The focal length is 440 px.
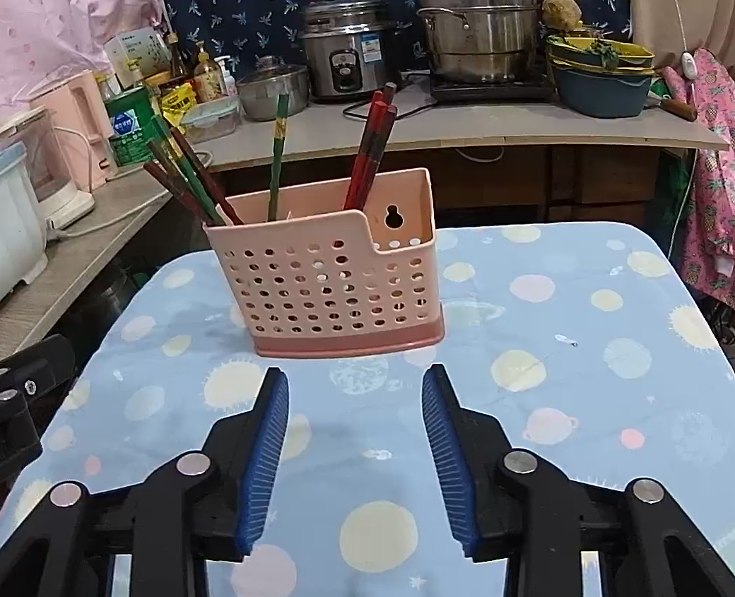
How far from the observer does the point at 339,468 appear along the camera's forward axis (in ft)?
1.01

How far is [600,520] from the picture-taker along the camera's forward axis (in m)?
0.07

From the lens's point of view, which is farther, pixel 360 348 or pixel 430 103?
pixel 430 103

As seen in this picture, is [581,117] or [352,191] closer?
[352,191]

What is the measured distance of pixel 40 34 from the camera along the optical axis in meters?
0.64

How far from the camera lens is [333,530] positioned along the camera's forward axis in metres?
0.27

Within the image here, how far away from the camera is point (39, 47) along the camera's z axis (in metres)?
0.66

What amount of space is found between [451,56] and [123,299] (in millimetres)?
836

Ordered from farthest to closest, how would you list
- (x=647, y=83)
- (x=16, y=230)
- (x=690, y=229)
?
(x=690, y=229)
(x=647, y=83)
(x=16, y=230)

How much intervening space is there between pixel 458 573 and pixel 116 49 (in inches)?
54.80

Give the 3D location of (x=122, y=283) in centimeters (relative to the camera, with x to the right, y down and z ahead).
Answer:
(-45.1, -2.2, 72.0)

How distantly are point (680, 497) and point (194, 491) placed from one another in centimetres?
31.5

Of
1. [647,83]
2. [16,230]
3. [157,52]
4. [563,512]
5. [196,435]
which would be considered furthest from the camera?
[157,52]

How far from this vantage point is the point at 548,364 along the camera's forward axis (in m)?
0.35

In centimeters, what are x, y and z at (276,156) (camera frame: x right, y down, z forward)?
(-7.7, -12.0, 35.3)

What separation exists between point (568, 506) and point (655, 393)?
0.31 m

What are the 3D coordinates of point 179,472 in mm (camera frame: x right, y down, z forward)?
(-35, 33, 73)

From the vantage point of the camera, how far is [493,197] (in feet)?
2.93

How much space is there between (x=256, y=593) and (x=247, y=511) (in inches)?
9.24

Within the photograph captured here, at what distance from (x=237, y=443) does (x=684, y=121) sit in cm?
105.0

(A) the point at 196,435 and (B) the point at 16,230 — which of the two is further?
(B) the point at 16,230

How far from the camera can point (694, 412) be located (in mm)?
273

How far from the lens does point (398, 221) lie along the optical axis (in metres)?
0.39
